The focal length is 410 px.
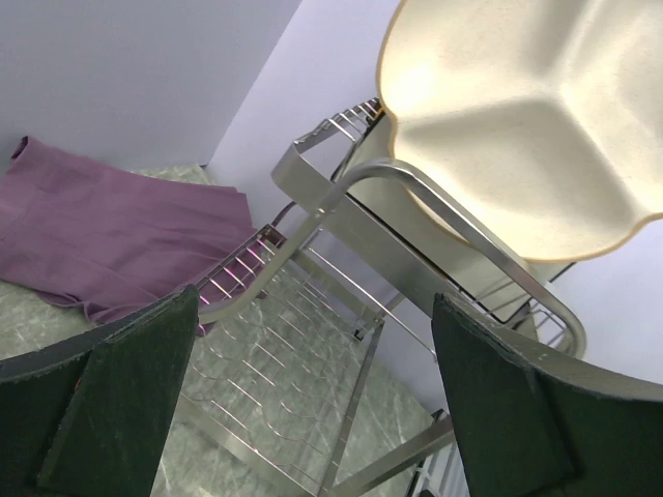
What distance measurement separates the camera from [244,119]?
31.95 inches

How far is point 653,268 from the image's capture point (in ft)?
1.92

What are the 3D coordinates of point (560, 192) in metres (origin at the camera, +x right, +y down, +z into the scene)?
(0.149, -0.038, 0.260)

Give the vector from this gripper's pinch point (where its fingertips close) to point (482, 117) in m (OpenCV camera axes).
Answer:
(0.103, -0.103, 0.107)

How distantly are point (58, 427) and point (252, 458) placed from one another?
408 mm

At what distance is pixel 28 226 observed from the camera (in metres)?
0.47

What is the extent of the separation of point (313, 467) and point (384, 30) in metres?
0.67

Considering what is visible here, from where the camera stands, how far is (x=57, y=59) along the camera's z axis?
0.47 meters

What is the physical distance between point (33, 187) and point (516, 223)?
0.56 meters

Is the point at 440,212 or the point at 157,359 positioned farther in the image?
the point at 440,212

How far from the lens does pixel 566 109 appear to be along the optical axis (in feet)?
0.80

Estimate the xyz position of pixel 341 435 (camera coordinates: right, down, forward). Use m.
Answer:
(0.016, 0.257, 0.563)

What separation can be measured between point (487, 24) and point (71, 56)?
1.557 feet

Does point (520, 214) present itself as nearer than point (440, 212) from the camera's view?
No

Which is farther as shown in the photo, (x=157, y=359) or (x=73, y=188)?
(x=73, y=188)

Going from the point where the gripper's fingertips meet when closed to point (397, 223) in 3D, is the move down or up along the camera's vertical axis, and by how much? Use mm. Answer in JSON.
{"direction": "up", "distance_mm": 38}

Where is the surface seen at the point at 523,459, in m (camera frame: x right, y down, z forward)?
(0.037, 0.040, 0.077)

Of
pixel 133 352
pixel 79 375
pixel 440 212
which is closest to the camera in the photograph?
pixel 79 375

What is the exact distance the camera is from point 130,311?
0.50m

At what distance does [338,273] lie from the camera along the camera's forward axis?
31.28 inches

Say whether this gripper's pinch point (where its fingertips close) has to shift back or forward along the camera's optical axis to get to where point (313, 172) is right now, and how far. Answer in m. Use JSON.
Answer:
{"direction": "forward", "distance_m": 0.125}

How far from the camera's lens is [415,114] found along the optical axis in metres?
0.27

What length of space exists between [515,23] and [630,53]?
6.9 centimetres

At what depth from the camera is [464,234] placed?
0.24m

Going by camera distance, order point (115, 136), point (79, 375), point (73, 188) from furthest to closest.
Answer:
1. point (115, 136)
2. point (73, 188)
3. point (79, 375)

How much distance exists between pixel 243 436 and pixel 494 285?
38.1 cm

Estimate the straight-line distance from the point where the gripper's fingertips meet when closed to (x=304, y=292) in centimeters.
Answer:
63.3
